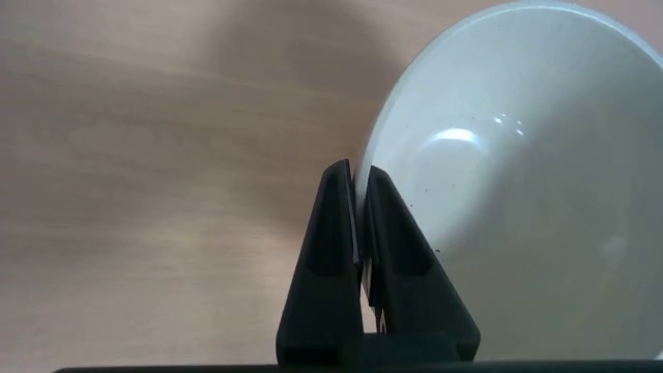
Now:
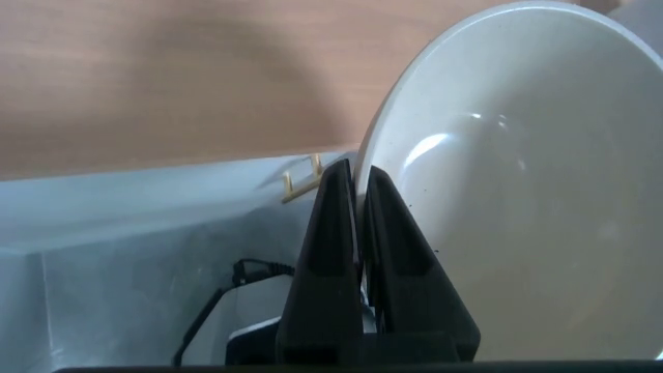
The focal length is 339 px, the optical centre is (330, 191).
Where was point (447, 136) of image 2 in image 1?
moved
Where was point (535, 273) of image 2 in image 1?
out of view
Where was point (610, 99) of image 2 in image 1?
out of view
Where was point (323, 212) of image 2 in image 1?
on the gripper
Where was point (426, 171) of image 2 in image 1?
moved
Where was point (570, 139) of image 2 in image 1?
out of view
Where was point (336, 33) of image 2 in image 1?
hidden
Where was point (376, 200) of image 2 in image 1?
on the gripper
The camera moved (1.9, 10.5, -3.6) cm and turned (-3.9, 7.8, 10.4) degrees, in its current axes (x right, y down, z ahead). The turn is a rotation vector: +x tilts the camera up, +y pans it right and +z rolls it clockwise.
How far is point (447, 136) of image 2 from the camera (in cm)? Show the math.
Match in image 1: it moved, so can't triangulate
Depth by eye ≈ 15.7 cm
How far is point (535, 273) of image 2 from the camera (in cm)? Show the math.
Match in image 1: out of view, so can't triangulate
Depth by eye ≈ 15.7 cm
